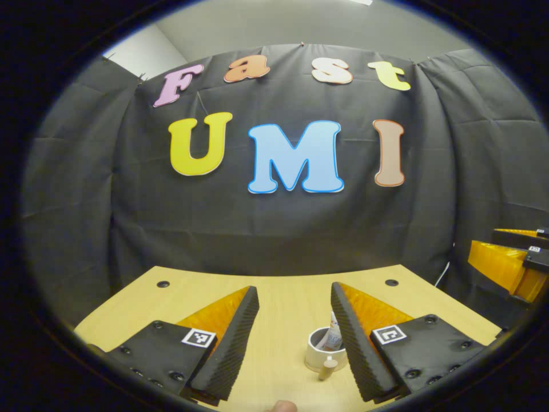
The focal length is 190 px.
estimated depth of pixel (419, 129): 51.6 cm
shallower of pixel (351, 275) and pixel (299, 341): pixel (299, 341)
pixel (208, 213) range from camera: 68.0 cm
pixel (179, 175) depth estimate: 66.6 cm
